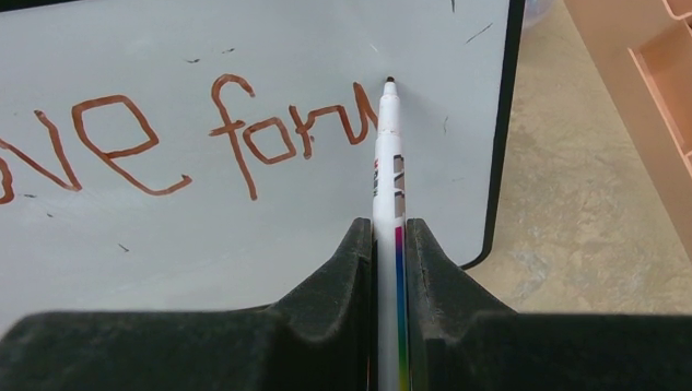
> What depth does the camera see the spot at pixel (x=500, y=43) at? (Unit: m) Just the number.
0.176
> What's the range from the camera to the spot at pixel (x=661, y=286)? (Unit: m) Just the number.
0.324
> Depth reading at the spot at pixel (x=552, y=70)? (Unit: m) Just the number.
0.340
> The spot at pixel (x=466, y=259) is it farther from camera than the spot at pixel (x=499, y=228)? (yes/no)
no
> Which is farther from the spot the photo was taken from, the spot at pixel (x=321, y=201) or the spot at pixel (x=635, y=170)?
spot at pixel (x=635, y=170)
> How long would a straight line from the spot at pixel (x=321, y=201) to the spot at pixel (x=466, y=259) be? (Unit: m) Just the number.
0.106
